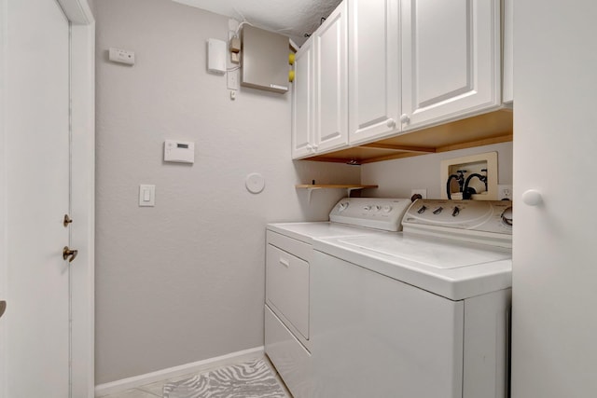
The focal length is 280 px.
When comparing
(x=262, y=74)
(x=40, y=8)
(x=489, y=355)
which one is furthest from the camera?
(x=262, y=74)

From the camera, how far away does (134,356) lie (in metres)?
1.70

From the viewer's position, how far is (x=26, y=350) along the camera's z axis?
893mm

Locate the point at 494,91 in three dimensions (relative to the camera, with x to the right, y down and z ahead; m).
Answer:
(0.60, -0.33, 0.84)

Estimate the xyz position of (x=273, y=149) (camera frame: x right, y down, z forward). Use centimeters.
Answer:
(-19, -37, 207)

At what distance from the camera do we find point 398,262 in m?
0.85

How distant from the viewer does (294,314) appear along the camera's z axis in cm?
156

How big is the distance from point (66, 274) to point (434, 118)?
71.9 inches

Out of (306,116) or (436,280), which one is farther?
(306,116)

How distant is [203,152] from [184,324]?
1.15m

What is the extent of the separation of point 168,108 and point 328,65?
104 centimetres

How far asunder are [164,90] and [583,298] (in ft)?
6.78

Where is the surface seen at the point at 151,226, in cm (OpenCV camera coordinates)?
(-93, 18, 174)

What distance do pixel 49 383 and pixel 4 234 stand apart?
0.80 m

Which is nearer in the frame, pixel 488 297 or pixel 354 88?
pixel 488 297

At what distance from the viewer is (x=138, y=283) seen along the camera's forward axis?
171 cm

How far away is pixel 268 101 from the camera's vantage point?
2.05 m

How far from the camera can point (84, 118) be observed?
1.43 m

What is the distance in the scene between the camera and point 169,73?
5.75 ft

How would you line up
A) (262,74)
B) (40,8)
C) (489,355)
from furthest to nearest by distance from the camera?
1. (262,74)
2. (40,8)
3. (489,355)

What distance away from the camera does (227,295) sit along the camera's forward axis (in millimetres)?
1938

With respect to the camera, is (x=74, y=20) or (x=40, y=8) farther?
(x=74, y=20)

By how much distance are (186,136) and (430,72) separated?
1456 mm
